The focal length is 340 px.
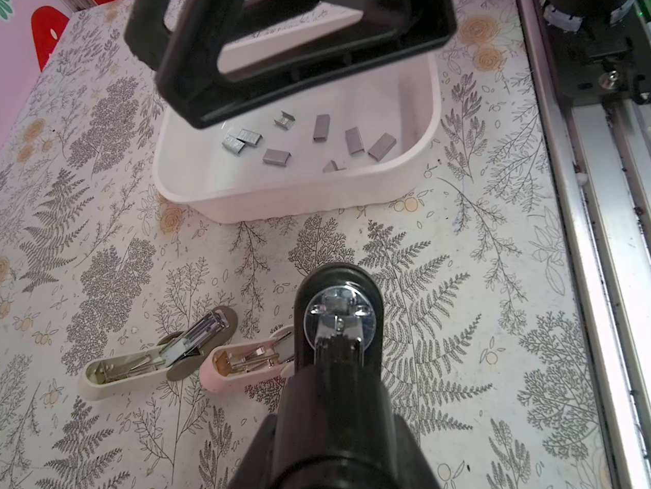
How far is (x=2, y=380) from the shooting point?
356mm

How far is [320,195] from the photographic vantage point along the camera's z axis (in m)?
0.272

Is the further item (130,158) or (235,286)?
(130,158)

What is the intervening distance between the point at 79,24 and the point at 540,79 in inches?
28.68

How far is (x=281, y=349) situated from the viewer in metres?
0.257

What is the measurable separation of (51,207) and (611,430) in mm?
578

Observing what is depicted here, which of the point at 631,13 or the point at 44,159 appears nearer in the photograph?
the point at 631,13

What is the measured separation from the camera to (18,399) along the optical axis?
0.341 meters

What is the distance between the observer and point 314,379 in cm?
8.0

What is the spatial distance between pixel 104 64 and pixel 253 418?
0.540 m

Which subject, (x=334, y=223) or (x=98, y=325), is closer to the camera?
(x=334, y=223)

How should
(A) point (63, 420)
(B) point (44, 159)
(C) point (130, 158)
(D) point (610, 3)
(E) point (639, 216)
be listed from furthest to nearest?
(B) point (44, 159)
(C) point (130, 158)
(A) point (63, 420)
(D) point (610, 3)
(E) point (639, 216)

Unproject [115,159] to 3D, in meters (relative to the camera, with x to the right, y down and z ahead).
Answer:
(-0.260, -0.098, 0.433)

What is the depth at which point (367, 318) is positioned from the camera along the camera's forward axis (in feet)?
0.392

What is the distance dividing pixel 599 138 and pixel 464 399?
8.57 inches

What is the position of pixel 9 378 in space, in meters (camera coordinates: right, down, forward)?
(-0.312, 0.123, 0.354)

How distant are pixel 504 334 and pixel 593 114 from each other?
18.8cm

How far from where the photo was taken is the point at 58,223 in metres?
0.421

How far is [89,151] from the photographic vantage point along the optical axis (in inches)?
17.94

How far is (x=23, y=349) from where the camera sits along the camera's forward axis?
362mm

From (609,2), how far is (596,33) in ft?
0.070

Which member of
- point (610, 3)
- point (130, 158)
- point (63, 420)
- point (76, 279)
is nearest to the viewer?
point (610, 3)

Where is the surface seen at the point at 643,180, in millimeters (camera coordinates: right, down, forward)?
(234, -44, 244)
